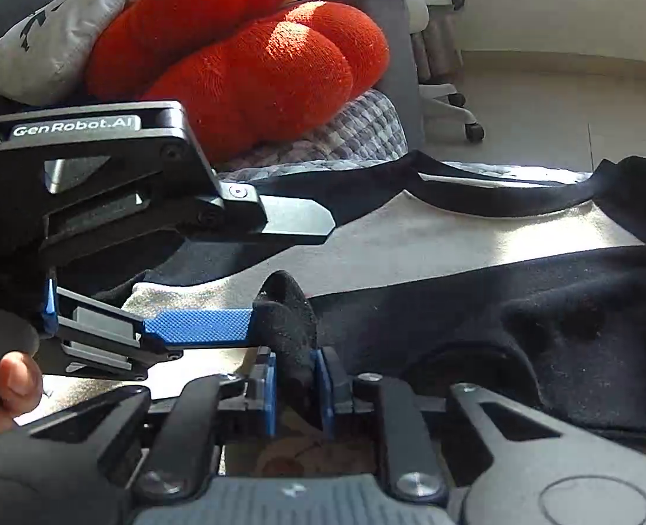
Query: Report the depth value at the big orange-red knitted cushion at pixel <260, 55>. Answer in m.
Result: About 0.390 m
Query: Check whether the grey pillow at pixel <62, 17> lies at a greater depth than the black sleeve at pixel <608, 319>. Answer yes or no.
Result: Yes
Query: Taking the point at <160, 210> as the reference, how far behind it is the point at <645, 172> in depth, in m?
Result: About 0.104 m
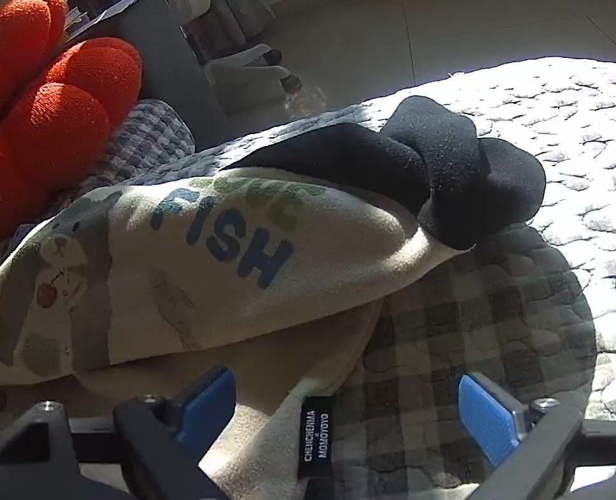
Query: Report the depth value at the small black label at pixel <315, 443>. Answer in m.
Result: About 0.187 m
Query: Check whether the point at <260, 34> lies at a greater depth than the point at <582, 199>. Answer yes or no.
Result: Yes
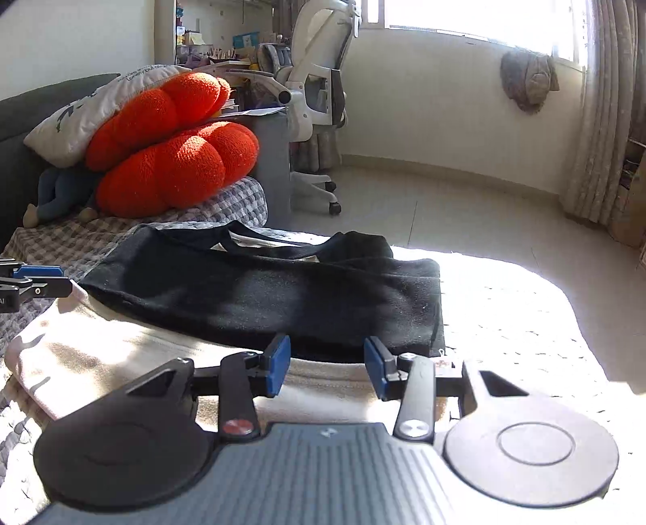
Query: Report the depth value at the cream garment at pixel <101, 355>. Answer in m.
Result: About 0.193 m
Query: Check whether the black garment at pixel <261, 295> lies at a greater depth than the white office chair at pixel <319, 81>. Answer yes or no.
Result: No
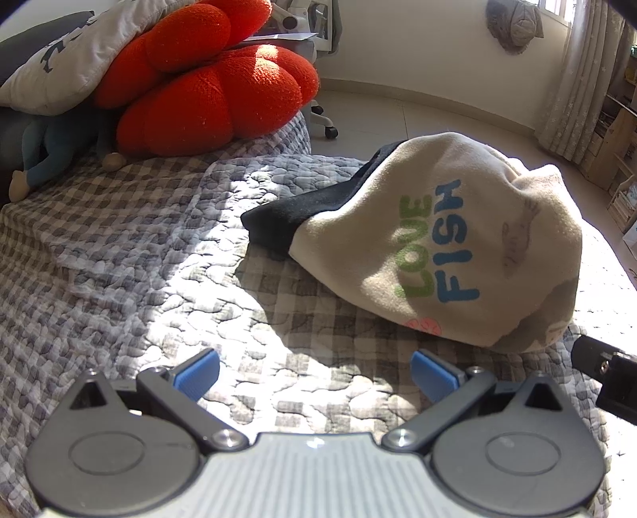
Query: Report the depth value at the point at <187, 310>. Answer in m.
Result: About 0.215 m
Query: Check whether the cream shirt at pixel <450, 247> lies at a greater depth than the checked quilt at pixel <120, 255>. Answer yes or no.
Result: No
